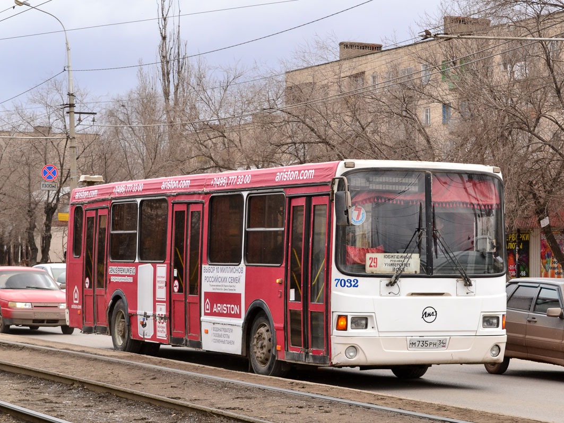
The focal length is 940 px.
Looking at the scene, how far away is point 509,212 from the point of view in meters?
24.9

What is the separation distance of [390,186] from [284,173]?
63.5 inches

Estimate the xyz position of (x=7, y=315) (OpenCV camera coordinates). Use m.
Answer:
(-6.39, 2.42, 21.92)

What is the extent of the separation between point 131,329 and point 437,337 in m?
6.35

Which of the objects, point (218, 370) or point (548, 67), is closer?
point (218, 370)

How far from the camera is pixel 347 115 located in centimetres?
2998

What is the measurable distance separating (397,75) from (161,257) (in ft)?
60.3

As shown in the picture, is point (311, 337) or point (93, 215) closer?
point (311, 337)

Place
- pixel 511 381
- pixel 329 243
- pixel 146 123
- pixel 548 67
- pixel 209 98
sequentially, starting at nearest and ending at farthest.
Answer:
pixel 329 243, pixel 511 381, pixel 548 67, pixel 209 98, pixel 146 123

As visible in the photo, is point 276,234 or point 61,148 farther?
point 61,148

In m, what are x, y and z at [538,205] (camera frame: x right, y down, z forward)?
(6.82, -0.16, 24.84)

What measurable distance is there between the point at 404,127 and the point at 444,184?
58.3 feet

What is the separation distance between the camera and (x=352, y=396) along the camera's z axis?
10.0 meters

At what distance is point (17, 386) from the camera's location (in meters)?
11.6

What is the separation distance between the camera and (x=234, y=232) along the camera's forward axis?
13.2 m

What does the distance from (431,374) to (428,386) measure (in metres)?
1.75

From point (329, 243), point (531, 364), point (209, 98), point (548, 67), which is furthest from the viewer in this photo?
point (209, 98)

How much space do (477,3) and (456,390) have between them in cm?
1493

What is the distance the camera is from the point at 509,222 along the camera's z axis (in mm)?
25415

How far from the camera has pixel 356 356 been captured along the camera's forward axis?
35.8 feet

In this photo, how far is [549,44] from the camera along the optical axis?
963 inches

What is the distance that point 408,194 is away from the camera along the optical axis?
11358 mm

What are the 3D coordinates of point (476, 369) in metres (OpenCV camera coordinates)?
(3.10, 2.52, 14.94)
